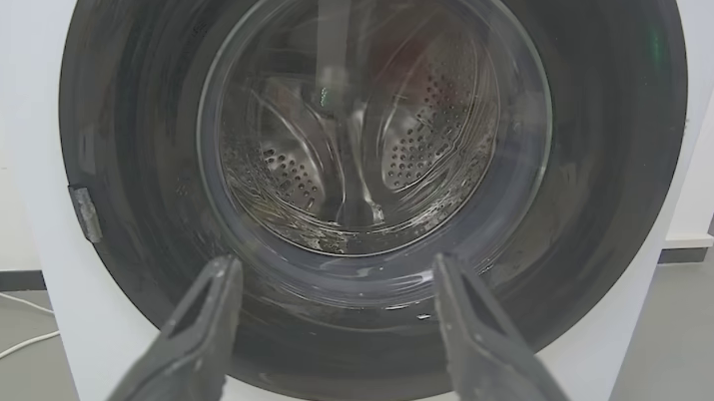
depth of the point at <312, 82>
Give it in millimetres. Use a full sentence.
The point at <312, 82> sits 447 mm from the camera.
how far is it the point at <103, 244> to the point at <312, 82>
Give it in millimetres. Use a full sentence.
The vector from the point at <103, 244> to the point at <312, 82> has a length of 226 mm.
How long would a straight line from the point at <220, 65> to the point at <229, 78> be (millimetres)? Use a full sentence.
A straight line from the point at <220, 65> to the point at <229, 78> would be 15 mm long.
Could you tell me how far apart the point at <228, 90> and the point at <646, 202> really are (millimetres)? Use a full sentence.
The real-world distance between the point at <228, 90> and the point at <646, 202> is approximately 371 mm.
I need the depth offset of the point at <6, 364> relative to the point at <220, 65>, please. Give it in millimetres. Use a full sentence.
From the camera, the point at <6, 364> is more distant than the point at <220, 65> by 460 mm.
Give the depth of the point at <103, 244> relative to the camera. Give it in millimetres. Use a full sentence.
The point at <103, 244> sits 402 mm from the camera.
